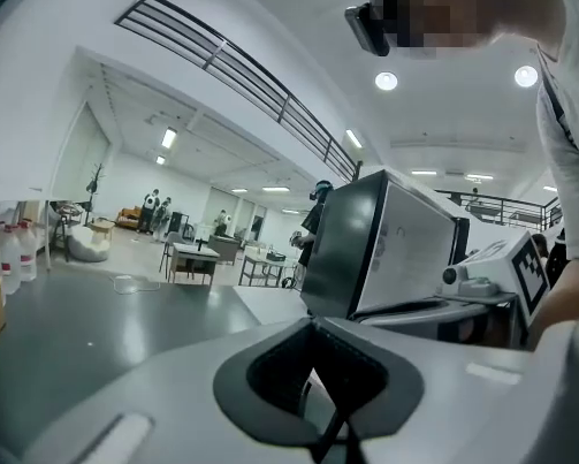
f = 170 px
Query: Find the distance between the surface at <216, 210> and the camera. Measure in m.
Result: About 6.498 metres.
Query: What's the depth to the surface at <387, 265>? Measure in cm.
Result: 65.5 centimetres from the camera.
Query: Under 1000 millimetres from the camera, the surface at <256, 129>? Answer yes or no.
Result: no
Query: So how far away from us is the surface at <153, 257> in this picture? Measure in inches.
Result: Close to 147.8 inches.
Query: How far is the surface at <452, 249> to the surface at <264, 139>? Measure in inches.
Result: It's about 115.2 inches.
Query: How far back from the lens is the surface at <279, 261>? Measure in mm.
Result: Around 2279 millimetres.
